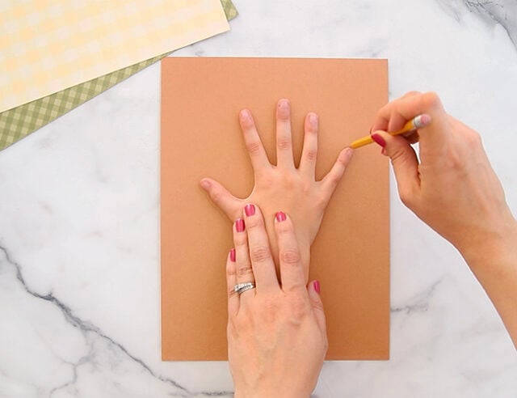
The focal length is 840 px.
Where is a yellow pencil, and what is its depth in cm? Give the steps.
Position in the image: (405, 129)
Endpoints: (350, 146), (430, 118)
Span in pixels = sqrt((430 - 350)^2 + (146 - 118)^2) = 85 px
True span ≈ 6.7 cm
Distance from the camera = focal length * true span / span in pixels = 840 * 6.7 / 85 = 66.2 cm
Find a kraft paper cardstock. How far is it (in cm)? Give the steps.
Position in the image: (229, 162)
Endpoints: (255, 60), (328, 358)
Span in pixels = sqrt((328 - 255)^2 + (358 - 60)^2) = 307 px
True span ≈ 29.5 cm
Distance from the camera = focal length * true span / span in pixels = 840 * 29.5 / 307 = 80.7 cm
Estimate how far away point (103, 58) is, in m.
0.81
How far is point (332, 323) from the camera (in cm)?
81.7
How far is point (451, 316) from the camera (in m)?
0.82
